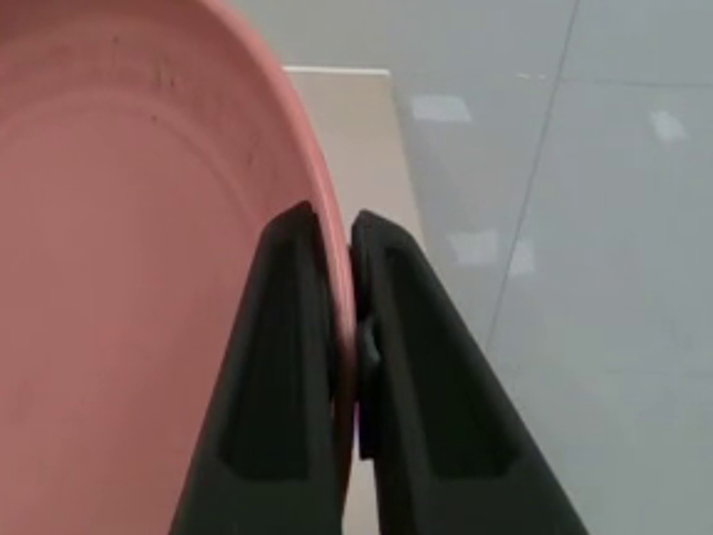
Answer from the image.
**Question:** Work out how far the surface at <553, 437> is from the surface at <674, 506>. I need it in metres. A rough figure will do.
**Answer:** 0.25 meters

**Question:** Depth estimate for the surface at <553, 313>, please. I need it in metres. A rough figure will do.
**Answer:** 0.91 meters

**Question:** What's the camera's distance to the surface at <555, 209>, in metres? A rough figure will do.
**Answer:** 0.82 meters

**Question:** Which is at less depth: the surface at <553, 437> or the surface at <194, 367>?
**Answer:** the surface at <194, 367>

